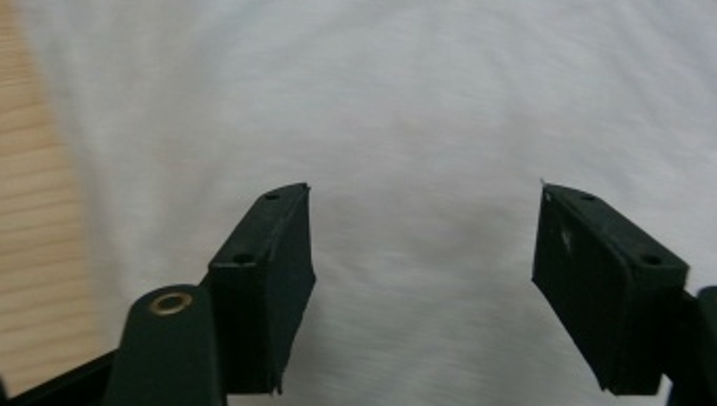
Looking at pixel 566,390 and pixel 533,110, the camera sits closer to pixel 566,390.
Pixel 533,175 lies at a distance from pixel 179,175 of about 10.1 centimeters.
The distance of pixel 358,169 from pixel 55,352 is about 8.8 centimeters.
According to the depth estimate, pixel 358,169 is 13.2 centimeters from the camera.
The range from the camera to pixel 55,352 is 11.4 centimeters.
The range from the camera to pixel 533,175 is 13.0 centimeters.
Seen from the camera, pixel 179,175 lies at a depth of 13.1 centimeters.
